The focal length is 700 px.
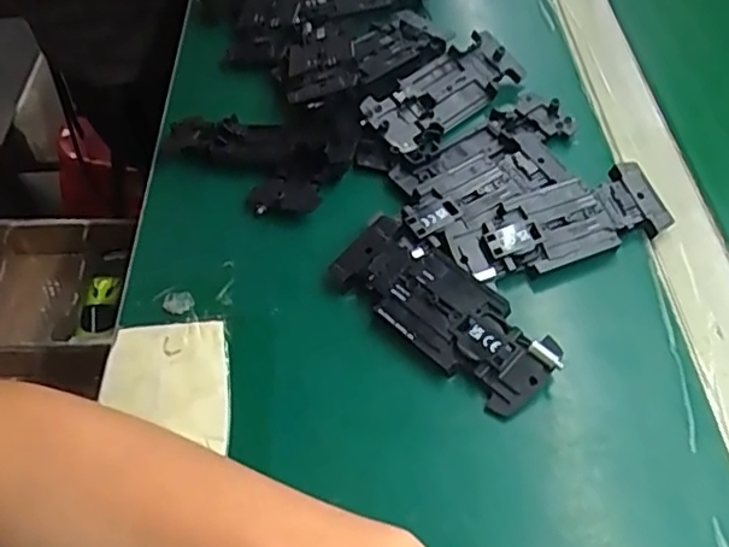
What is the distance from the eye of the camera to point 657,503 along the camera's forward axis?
30.9cm

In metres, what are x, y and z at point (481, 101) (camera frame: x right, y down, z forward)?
(0.079, -0.116, 0.474)

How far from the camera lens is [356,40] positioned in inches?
19.31

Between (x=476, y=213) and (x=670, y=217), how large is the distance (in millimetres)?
110

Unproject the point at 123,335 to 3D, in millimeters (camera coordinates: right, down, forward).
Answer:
(-129, 33, 373)

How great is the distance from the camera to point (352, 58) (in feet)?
1.519

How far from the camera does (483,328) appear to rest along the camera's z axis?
0.347 metres

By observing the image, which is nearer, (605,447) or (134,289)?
(605,447)

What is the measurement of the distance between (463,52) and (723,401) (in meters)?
0.278

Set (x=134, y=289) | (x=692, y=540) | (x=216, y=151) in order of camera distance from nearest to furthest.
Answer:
(x=692, y=540)
(x=134, y=289)
(x=216, y=151)

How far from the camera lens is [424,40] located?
1.623ft

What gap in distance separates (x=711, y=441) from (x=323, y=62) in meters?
0.322

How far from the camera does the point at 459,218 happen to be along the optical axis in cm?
39.8

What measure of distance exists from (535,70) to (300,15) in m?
0.180

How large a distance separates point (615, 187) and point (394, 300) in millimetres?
147

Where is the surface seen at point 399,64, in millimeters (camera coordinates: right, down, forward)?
(24, -143, 479)

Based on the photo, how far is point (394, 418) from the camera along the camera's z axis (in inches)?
13.89

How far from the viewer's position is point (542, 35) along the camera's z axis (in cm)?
51.5

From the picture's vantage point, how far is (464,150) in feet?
1.463

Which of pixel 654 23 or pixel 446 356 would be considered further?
pixel 654 23

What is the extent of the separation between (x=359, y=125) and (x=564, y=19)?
209 millimetres

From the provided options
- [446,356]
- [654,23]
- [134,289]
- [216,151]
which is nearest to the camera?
[446,356]

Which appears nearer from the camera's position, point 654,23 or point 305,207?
point 305,207
